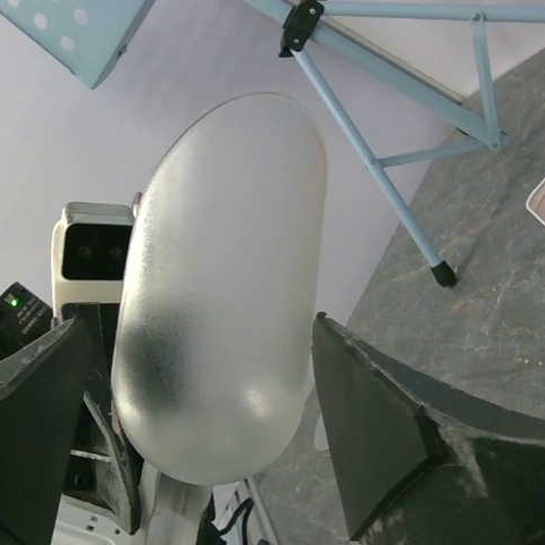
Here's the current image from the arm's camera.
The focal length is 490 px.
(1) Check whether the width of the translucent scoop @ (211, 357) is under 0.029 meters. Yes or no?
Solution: no
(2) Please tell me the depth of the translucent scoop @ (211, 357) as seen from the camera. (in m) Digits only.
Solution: 0.140
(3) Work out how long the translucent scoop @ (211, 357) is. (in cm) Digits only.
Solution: 11.9
